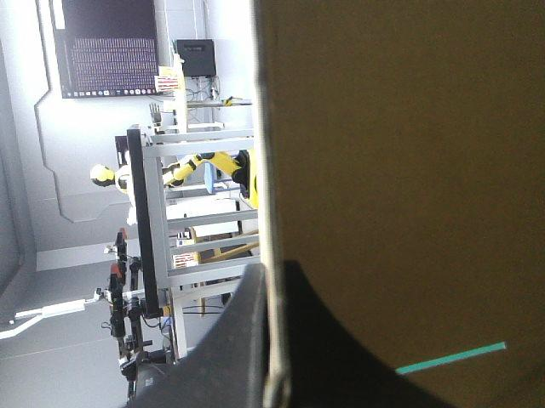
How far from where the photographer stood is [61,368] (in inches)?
129.17

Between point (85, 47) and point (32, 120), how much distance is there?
38.78 inches

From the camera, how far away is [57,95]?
4.672 m

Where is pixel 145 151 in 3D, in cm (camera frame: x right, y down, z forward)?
(-39.4, -10.0, 134.1)

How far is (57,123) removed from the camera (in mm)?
4723

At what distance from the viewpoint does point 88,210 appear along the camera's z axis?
4994 mm

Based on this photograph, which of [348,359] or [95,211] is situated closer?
[348,359]

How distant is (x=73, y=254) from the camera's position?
4993mm

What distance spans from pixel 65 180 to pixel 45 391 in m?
2.449

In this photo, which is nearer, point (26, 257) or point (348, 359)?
point (348, 359)

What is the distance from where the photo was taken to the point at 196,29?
5.050 meters

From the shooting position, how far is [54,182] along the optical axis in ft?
15.792

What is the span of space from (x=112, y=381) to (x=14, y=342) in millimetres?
1083

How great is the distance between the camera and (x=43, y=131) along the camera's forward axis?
15.393ft

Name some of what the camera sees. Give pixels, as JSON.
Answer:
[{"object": "board", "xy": [400, 170]}]

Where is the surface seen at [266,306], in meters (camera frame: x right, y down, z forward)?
(-0.001, 0.028, 0.095)

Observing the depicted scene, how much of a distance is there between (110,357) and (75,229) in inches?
82.20
